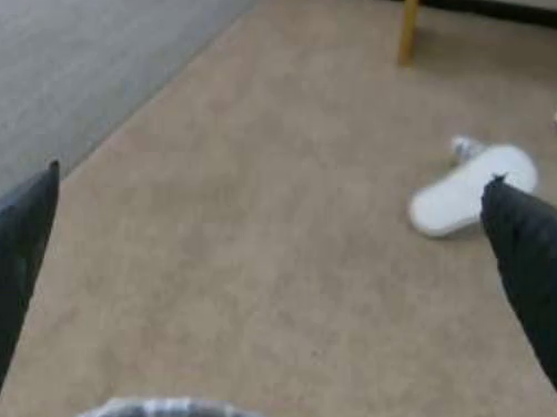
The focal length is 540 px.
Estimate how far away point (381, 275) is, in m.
0.84
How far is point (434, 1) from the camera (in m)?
2.02
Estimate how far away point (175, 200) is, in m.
0.98
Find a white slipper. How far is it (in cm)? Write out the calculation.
Pixel: (447, 205)
Edges: (412, 223), (529, 158)
Size in the image = sqrt((529 - 412)**2 + (223 - 158)**2) = 134 px
Actual size ~ 24.0 cm
Depth = focal length * actual size / size in the image = 540 * 24.0 / 134 = 96.7 cm
